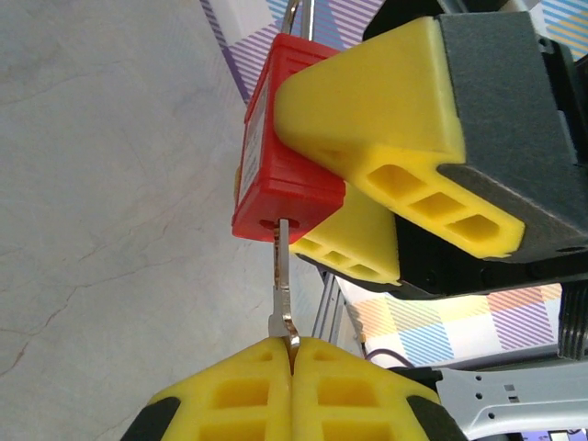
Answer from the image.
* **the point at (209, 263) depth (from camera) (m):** 0.34
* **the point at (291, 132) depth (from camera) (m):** 0.08
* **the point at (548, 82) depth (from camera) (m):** 0.08
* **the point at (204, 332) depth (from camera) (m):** 0.30
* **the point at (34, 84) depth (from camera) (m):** 0.22
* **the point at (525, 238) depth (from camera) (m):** 0.08
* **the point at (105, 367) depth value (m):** 0.21
